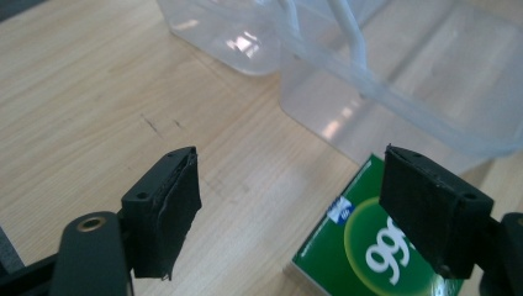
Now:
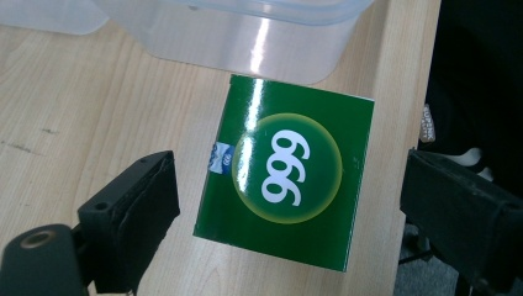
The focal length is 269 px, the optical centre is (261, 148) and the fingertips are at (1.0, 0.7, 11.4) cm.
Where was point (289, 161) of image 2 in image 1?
[398, 241]
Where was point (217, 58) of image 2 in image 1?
[335, 136]
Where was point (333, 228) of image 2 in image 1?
out of view
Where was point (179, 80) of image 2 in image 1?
[295, 138]
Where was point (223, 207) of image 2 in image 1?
[326, 250]
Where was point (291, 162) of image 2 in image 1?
[400, 243]
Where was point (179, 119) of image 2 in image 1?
[282, 165]
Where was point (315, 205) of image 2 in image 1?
[409, 293]
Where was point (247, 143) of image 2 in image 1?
[366, 210]
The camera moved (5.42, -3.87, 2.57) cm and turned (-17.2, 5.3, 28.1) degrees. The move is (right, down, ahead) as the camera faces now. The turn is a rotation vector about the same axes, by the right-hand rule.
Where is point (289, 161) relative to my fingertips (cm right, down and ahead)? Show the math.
Match in image 1: (398, 241)
Lens distortion: small
Corrected for the turn = (398, 241) rotated by (17.2, -5.3, -28.1) degrees = (373, 94)
Shift in x = 373 - 289 = 84 px
Pixels from centre = 373 - 261 = 112 px
Depth = (focal length * move right - pixels from centre * move ahead) / shift = (269 * 5.42 - 112 * 2.57) / 84 = (1457.98 - 287.84) / 84 = 1170.14 / 84 = 13.9 cm
Right of the camera = (x - centre x) * depth / focal length = (289 - 261) * 13.9 / 269 = 1.4 cm
Down from the camera = (y - centre y) * depth / focal length = (161 - 148) * 13.9 / 269 = 0.7 cm
From the fingertips = (right, down, depth) - fingertips = (1.4, 0.7, 13.9) - (1.0, 0.7, 11.4) = (0.4, 0.0, 2.5) cm
If I closed now, would that point be between the fingertips? no
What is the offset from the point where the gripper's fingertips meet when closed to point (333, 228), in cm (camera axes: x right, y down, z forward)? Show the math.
Match in image 1: out of view, so can't triangulate
Estimated depth ~ 13.0 cm
Right of the camera = (x - centre x) * depth / focal length = (333 - 261) * 13.0 / 269 = 3.5 cm
Down from the camera = (y - centre y) * depth / focal length = (228 - 148) * 13.0 / 269 = 3.9 cm
From the fingertips = (right, down, depth) - fingertips = (3.5, 3.9, 13.0) - (1.0, 0.7, 11.4) = (2.5, 3.2, 1.6) cm
If I closed now, would that point be between the fingertips? no
